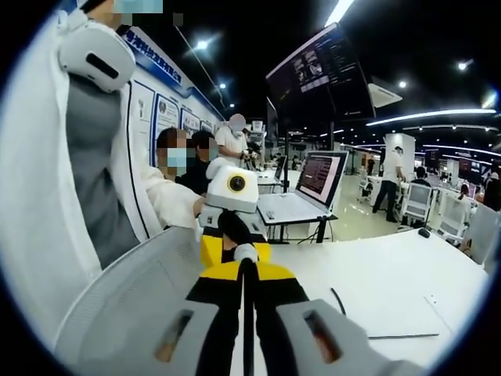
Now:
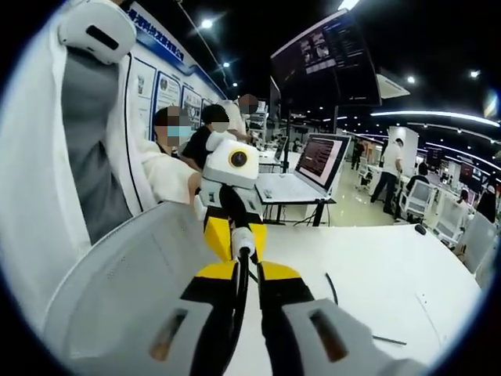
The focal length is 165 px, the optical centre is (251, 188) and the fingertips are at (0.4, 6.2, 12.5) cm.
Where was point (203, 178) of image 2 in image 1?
[205, 204]
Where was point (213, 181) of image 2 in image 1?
[214, 207]
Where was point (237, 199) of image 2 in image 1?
[240, 223]
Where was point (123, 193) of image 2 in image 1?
[129, 220]
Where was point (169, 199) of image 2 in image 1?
[175, 224]
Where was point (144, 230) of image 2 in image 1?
[152, 255]
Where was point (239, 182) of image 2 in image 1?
[241, 207]
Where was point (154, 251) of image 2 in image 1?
[163, 274]
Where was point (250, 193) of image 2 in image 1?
[253, 217]
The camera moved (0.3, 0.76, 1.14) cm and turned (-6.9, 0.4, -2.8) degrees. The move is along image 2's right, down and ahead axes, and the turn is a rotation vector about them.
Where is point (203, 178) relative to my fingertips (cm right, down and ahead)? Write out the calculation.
In image 1: (205, 204)
Lens distortion: small
Without the rotation = (205, 204) rotated by (6.9, -0.4, 2.8) degrees = (204, 182)
Shift in y = 182 − 178 = 4 px, too small to triangulate
Estimated depth ≈ 22.8 cm
Right of the camera = (x − centre x) × depth / focal length = (203 − 251) × 22.8 / 165 = -6.6 cm
Down from the camera = (y − centre y) × depth / focal length = (178 − 188) × 22.8 / 165 = -1.4 cm
From the fingertips = (right, down, depth) − fingertips = (-6.6, -1.4, 22.8) − (0.4, 6.2, 12.5) = (-7.0, -7.6, 10.3) cm
If I closed now, would that point be between the fingertips? no
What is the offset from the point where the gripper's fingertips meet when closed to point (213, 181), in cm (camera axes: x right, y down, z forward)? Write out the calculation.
In image 1: (214, 207)
Lens distortion: small
Without the rotation = (214, 207) rotated by (6.9, -0.4, 2.8) degrees = (213, 185)
Shift in y = 185 − 181 = 4 px, too small to triangulate
Estimated depth ≈ 23.0 cm
Right of the camera = (x − centre x) × depth / focal length = (213 − 251) × 23.0 / 165 = -5.3 cm
Down from the camera = (y − centre y) × depth / focal length = (181 − 188) × 23.0 / 165 = -1.0 cm
From the fingertips = (right, down, depth) − fingertips = (-5.3, -1.0, 23.0) − (0.4, 6.2, 12.5) = (-5.7, -7.2, 10.5) cm
If I closed now, would that point be between the fingertips? no
